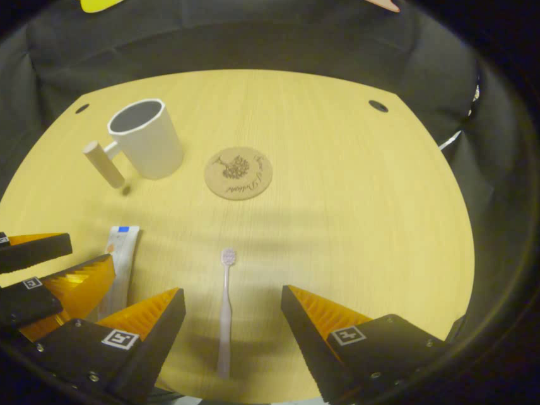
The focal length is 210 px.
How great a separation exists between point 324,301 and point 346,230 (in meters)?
0.13

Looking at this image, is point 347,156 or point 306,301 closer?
point 306,301

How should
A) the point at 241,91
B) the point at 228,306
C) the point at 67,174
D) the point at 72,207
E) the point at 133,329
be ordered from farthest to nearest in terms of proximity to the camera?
the point at 241,91 > the point at 67,174 > the point at 72,207 > the point at 228,306 > the point at 133,329

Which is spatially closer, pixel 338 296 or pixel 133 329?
pixel 133 329

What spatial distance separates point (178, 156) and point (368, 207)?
0.27 m

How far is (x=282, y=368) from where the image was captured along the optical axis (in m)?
0.14

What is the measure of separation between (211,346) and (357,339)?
6.18 inches

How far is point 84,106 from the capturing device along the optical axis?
1.377 ft

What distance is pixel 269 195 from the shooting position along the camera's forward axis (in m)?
0.26

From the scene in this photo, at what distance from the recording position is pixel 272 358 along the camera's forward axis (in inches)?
5.95

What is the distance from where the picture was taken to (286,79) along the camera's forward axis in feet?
1.56

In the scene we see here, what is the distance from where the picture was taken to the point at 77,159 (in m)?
0.28

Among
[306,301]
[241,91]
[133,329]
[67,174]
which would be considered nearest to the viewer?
[133,329]

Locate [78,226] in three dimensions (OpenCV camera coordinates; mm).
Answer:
(-275, 36, 205)

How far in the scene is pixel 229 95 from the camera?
1.341ft

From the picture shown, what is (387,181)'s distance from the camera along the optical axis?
0.956 feet

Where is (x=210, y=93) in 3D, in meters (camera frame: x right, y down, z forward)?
(-0.123, -0.293, 0.413)

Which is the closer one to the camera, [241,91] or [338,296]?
[338,296]

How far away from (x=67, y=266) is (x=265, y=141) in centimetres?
37.0

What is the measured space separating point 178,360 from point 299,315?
148mm

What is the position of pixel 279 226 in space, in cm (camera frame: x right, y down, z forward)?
(1.2, 3.1, 23.6)

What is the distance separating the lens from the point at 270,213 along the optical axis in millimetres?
244

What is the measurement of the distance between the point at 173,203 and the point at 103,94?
2.211 feet
